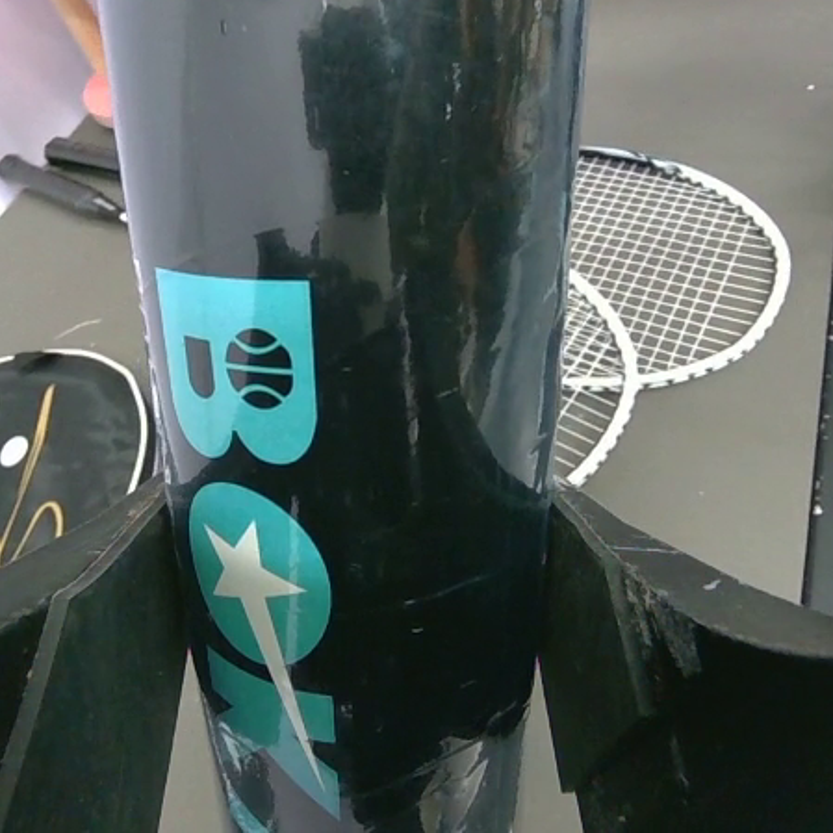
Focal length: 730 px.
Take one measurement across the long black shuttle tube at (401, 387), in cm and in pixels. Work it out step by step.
Real span ≈ 5.3 cm
Endpoints: (156, 387), (555, 387)
Apparent span = 555 − 156 = 399 px
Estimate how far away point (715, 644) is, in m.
0.064
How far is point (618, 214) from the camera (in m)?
0.464
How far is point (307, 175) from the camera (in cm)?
7.3
